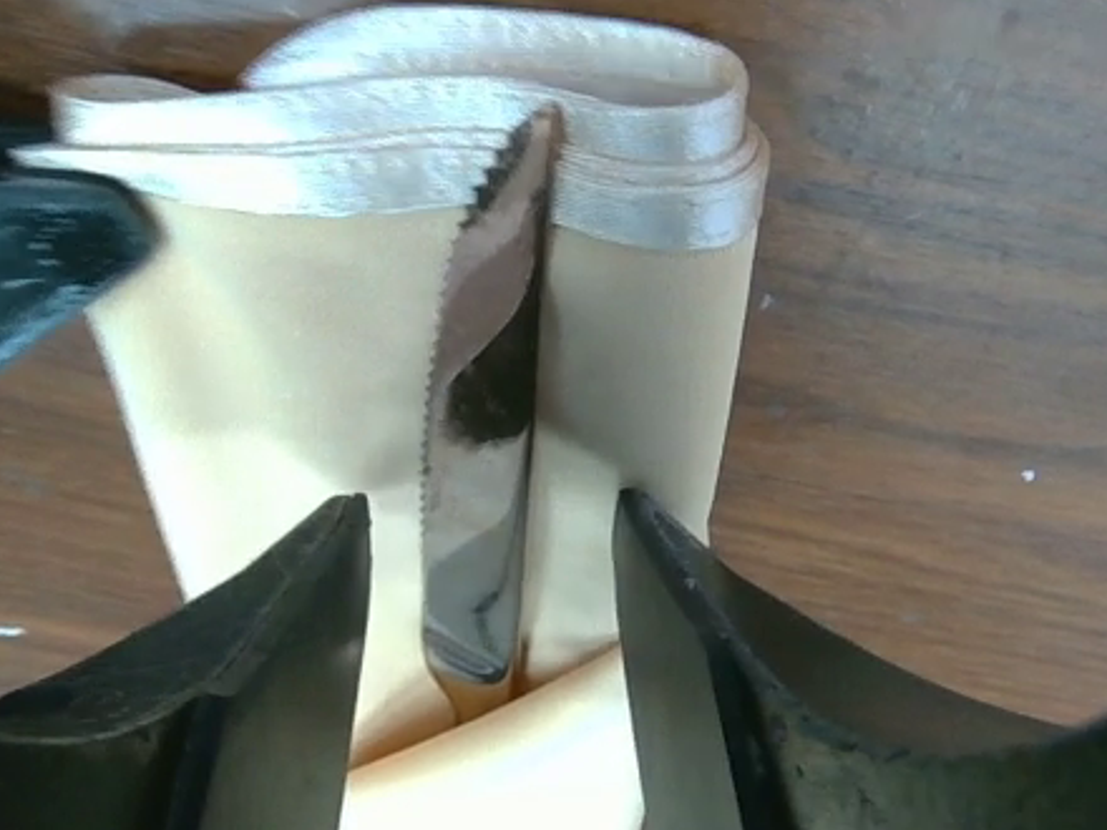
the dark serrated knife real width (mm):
16
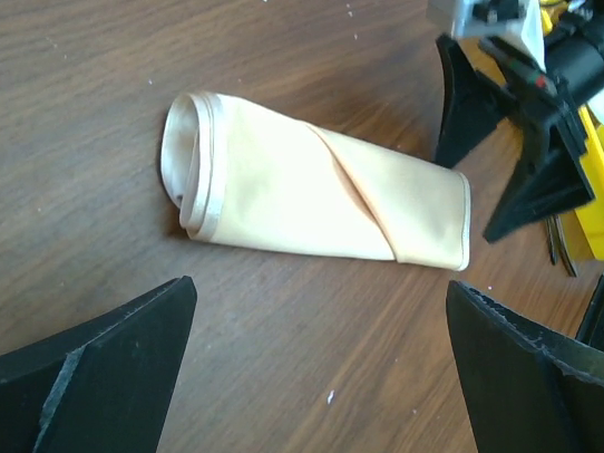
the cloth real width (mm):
84
